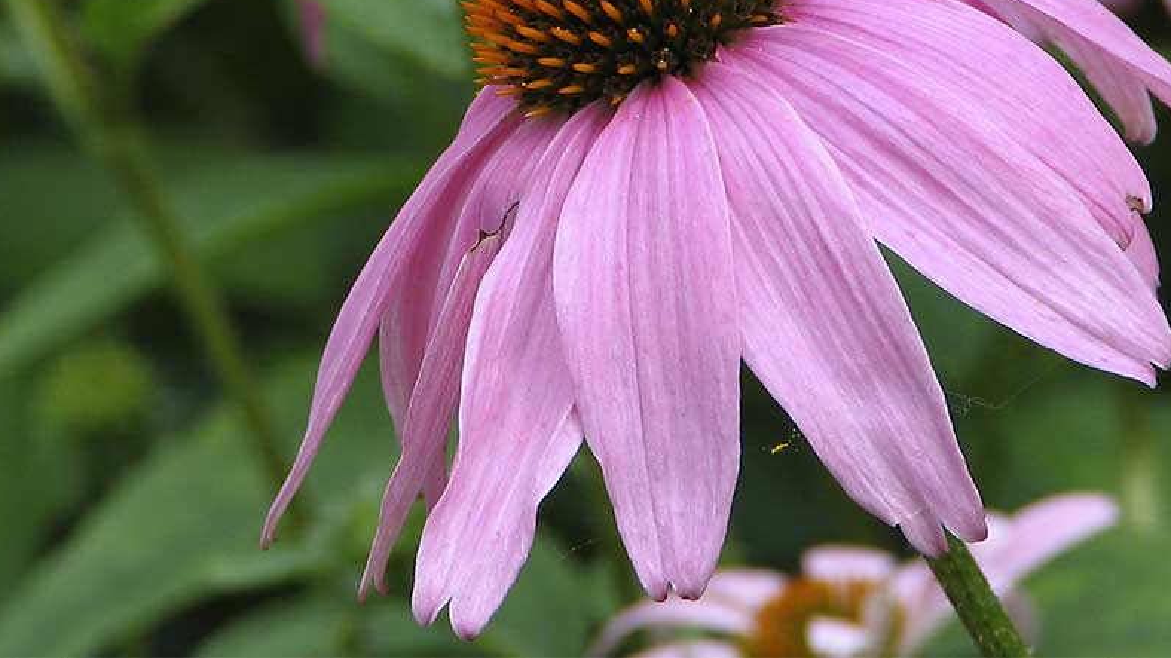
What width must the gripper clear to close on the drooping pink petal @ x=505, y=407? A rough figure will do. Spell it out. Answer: ten millimetres
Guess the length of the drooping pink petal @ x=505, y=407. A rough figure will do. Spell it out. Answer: forty-three millimetres
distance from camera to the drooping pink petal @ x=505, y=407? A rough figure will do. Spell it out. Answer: two hundred forty-two millimetres
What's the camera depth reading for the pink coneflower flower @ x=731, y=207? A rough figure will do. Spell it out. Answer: two hundred forty-six millimetres
